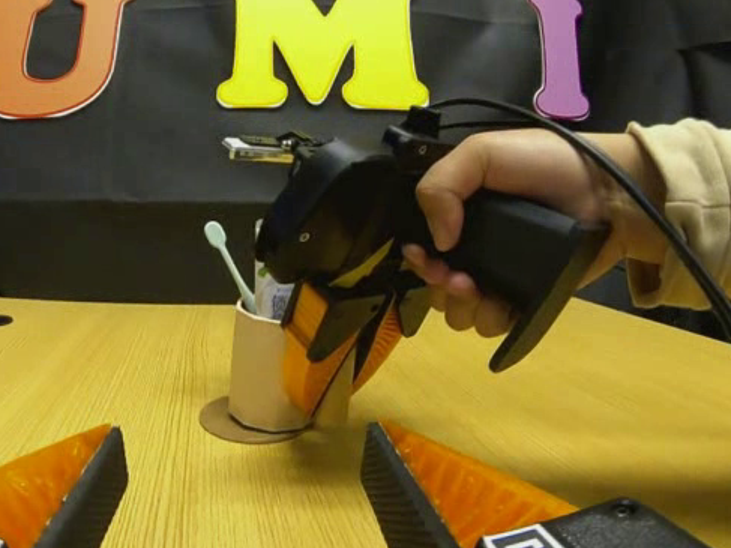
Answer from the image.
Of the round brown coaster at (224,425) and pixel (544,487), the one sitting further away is the round brown coaster at (224,425).
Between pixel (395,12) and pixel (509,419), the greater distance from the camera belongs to pixel (395,12).
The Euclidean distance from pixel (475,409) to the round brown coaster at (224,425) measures 21 centimeters.
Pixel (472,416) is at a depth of 39 centimeters.
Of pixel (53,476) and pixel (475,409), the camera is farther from pixel (475,409).
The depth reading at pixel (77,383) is 37 centimeters.
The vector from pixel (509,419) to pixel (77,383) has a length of 38 centimeters.
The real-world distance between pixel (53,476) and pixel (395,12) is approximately 84 centimeters.
